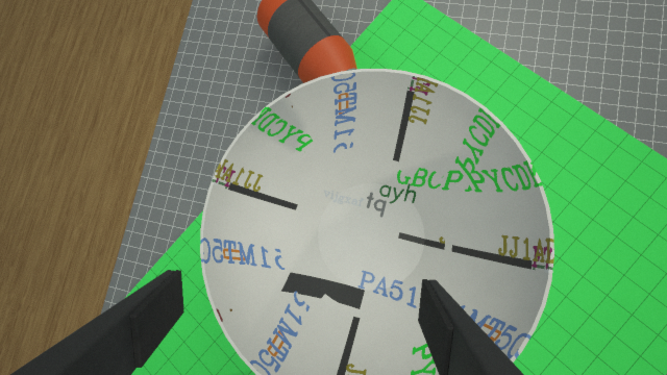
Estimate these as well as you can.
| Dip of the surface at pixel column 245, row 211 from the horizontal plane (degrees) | 65 |
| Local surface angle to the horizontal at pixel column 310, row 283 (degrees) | 47 |
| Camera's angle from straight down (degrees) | 13 |
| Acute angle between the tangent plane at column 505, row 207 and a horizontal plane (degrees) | 66 |
